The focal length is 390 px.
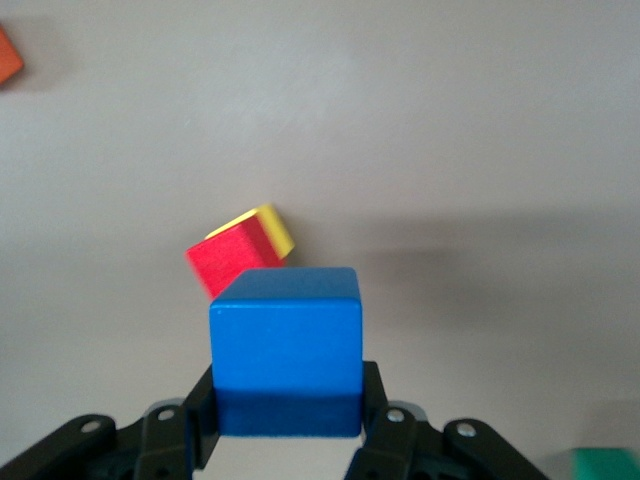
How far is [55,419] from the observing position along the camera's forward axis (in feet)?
1.52

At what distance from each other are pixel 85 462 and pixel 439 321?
0.32 m

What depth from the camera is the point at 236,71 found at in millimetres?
342

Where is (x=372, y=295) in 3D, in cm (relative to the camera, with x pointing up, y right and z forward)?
(-5.2, 4.8, 37.4)

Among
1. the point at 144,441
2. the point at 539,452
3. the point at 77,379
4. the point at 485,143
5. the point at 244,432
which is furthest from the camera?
the point at 77,379

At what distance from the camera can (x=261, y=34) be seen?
333mm

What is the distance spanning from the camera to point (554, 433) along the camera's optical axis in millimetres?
382

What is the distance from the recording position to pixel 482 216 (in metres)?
0.34

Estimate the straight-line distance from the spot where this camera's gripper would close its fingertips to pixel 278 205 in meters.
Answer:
0.22

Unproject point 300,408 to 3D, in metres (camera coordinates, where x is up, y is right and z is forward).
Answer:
(-0.052, -0.007, 0.121)

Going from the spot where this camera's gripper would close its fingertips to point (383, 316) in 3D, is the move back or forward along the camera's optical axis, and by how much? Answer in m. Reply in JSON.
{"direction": "forward", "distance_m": 0.214}

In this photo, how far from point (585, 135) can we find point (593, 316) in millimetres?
163

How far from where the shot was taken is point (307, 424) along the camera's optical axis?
12.2cm

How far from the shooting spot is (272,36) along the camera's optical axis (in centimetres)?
33.2

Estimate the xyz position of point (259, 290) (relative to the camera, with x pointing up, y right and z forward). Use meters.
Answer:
(-0.016, -0.021, 0.131)

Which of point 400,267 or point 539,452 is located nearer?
point 400,267

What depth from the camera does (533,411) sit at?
14.94 inches

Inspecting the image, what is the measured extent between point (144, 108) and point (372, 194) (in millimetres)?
228

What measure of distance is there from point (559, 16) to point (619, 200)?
15.8 cm

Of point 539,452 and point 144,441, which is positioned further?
point 539,452

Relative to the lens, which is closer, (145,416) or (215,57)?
(145,416)

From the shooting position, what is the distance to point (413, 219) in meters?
0.35

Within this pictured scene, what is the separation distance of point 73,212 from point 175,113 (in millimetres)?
154

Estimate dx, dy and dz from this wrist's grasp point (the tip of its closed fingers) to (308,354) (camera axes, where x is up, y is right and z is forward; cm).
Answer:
(2.5, 0.7, -4.5)

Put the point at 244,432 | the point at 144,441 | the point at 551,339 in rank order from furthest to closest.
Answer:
the point at 551,339 → the point at 244,432 → the point at 144,441

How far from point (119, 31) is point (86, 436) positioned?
366mm

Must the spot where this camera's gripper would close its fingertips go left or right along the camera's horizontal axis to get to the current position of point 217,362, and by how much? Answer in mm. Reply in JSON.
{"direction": "left", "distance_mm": 22}
